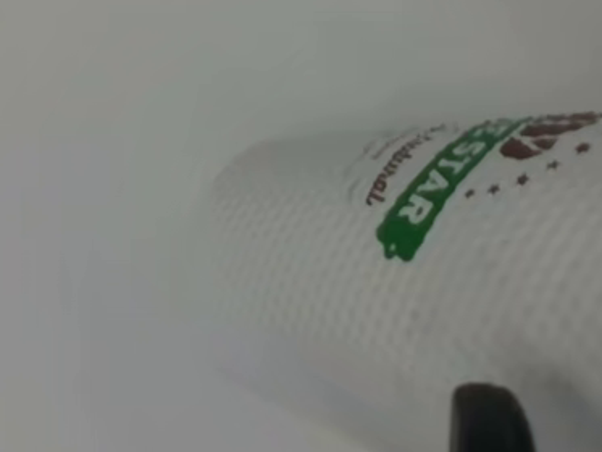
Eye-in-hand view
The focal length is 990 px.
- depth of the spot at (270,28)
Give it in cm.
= 27.9
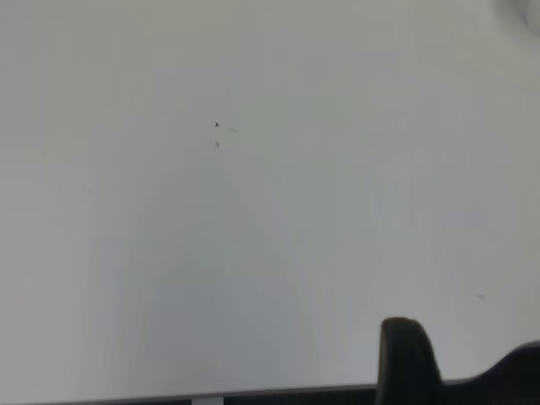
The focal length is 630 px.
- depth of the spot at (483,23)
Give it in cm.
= 62.0
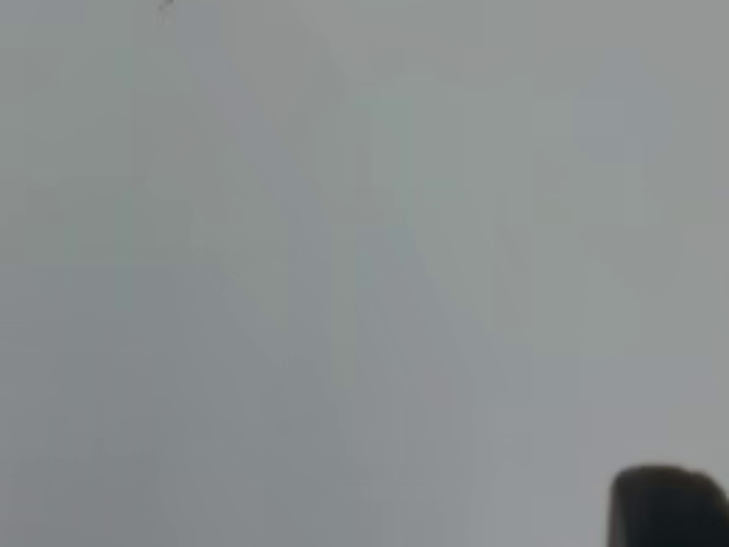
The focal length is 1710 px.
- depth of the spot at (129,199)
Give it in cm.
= 53.6
